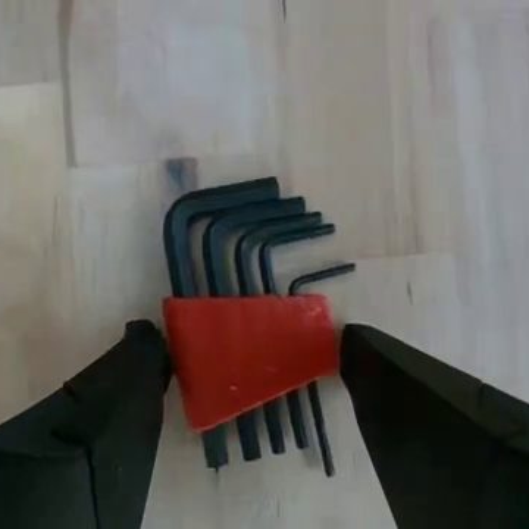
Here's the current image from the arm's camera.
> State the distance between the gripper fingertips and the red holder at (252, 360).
I estimate 14 millimeters.
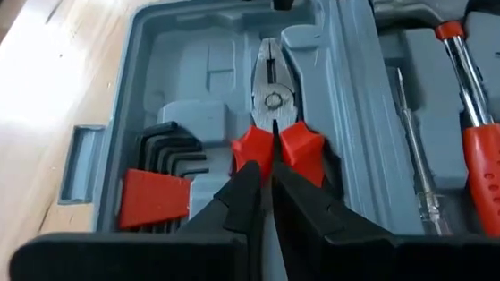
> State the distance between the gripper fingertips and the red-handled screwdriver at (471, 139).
I estimate 96 millimeters.
